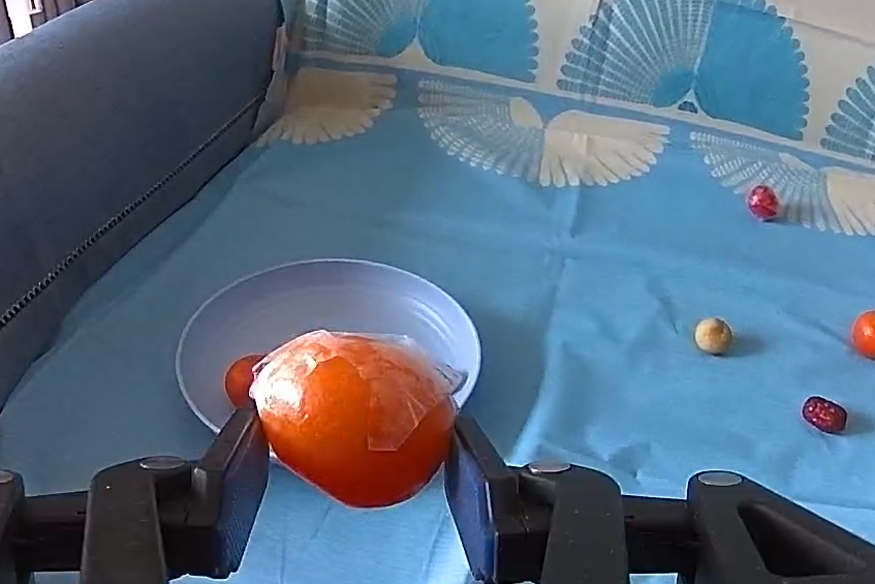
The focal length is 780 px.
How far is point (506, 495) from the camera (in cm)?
9.6
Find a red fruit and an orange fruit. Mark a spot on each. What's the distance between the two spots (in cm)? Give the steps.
Red fruit: pixel (819, 412), depth: about 43.7 cm
Orange fruit: pixel (354, 412), depth: about 12.5 cm
Gap in the image plane: about 31.5 cm
Depth gap = 43.7 - 12.5 = 31.2 cm
Distance = sqrt(gap in the image plane^2 + depth gap^2) = sqrt(31.5^2 + 31.2^2) = 44.3 cm
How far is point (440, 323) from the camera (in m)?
0.533
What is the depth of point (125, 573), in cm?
7.0
